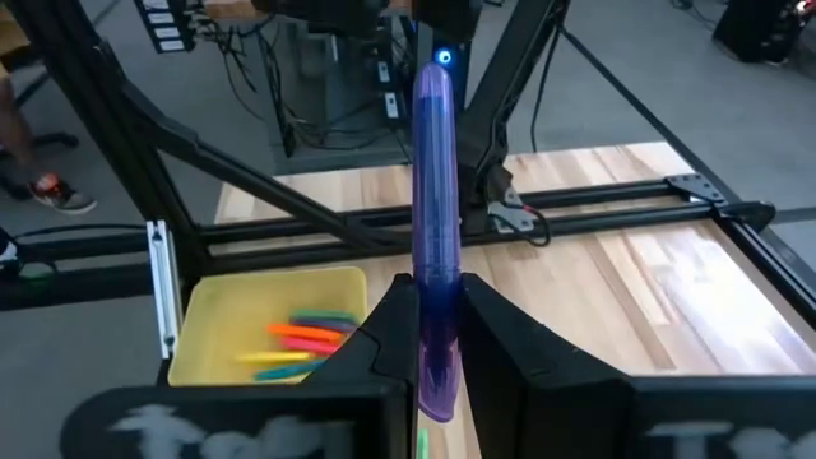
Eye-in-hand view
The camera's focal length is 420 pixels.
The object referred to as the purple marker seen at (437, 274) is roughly 9.0 cm long.
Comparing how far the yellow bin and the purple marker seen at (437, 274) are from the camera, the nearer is the purple marker.
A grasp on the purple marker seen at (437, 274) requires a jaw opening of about 1.1 cm.
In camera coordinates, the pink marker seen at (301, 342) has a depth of 46.5 cm.
